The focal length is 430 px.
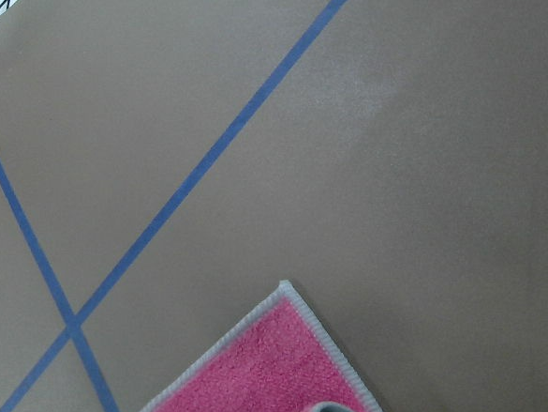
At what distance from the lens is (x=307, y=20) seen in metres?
0.28

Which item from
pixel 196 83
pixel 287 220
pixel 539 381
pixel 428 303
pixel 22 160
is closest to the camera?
pixel 539 381

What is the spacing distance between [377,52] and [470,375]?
17.6cm

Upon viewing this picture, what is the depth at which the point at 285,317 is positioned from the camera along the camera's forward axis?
22.7 cm

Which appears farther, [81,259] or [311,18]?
[81,259]

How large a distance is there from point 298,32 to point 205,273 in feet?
0.55

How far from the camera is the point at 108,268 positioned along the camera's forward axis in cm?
30.4

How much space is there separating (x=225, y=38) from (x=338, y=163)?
0.14 m

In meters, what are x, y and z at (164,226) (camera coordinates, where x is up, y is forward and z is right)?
(-0.014, 0.291, -0.074)

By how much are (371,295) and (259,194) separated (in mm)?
91

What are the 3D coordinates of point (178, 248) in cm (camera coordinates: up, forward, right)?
(-2.7, 27.9, -6.2)

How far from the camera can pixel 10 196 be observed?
39.6 centimetres

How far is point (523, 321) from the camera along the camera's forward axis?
176mm

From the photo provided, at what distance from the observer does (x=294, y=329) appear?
223mm

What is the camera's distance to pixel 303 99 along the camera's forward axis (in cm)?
26.6

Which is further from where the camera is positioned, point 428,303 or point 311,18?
point 311,18

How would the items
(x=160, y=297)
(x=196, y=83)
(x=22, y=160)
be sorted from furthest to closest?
(x=22, y=160) > (x=196, y=83) > (x=160, y=297)

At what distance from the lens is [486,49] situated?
0.22 m

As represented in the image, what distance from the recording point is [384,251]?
21.3cm

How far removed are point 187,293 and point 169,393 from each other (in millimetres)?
57

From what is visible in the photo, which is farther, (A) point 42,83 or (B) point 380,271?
(A) point 42,83

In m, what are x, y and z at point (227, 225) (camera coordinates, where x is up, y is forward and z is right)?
(-0.012, 0.265, -0.029)

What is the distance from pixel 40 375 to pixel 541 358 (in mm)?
309
